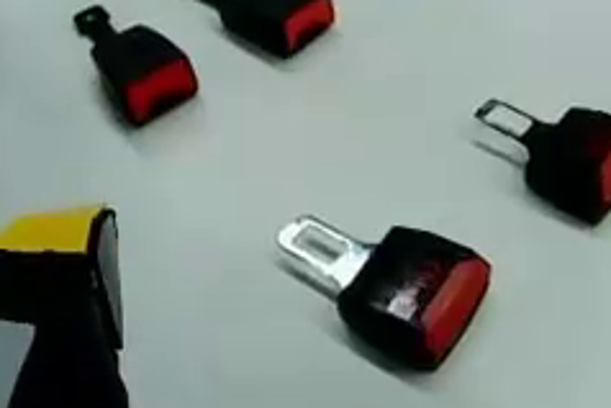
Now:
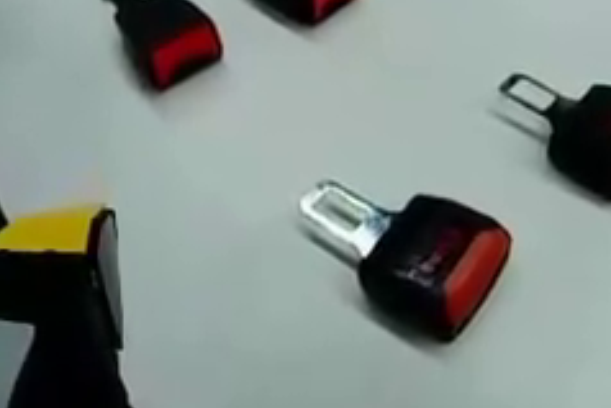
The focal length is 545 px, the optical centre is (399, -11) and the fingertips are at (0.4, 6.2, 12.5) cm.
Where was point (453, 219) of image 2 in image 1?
[431, 250]
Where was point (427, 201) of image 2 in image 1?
[404, 233]
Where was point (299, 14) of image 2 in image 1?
[272, 46]
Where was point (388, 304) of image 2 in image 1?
[369, 335]
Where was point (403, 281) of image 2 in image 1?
[382, 314]
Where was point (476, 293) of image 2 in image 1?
[456, 324]
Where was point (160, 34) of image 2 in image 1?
[136, 70]
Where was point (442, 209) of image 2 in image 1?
[420, 240]
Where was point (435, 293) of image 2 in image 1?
[414, 325]
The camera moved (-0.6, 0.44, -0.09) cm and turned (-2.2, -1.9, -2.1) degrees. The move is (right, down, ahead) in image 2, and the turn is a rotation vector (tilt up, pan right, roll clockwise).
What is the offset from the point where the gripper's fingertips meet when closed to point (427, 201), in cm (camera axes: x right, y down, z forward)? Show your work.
Same point in image 1: (404, 233)
Lens distortion: too large to triangulate
Depth ≈ 21.0 cm
Right of the camera ≈ 1.1 cm
Down from the camera ≈ 8.6 cm
From the fingertips = (right, down, depth) - fingertips = (1.1, 8.6, 21.0) - (0.4, 6.2, 12.5) = (0.7, 2.4, 8.5) cm
Between the fingers? no
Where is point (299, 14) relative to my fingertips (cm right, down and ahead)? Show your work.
Same point in image 1: (272, 46)
Lens distortion: small
With the camera's turn undone = (272, 46) rotated by (2.2, 1.9, 2.1) degrees = (290, 20)
Shift in x = 290 - 299 = -9 px, too small to triangulate
Depth ≈ 34.5 cm
Right of the camera = (x - centre x) * depth / focal length = (299 - 399) * 34.5 / 545 = -6.3 cm
Down from the camera = (y - centre y) * depth / focal length = (14 - (-11)) * 34.5 / 545 = 1.6 cm
From the fingertips = (right, down, depth) - fingertips = (-6.3, 1.6, 34.5) - (0.4, 6.2, 12.5) = (-6.7, -4.6, 22.0) cm
Between the fingers? no
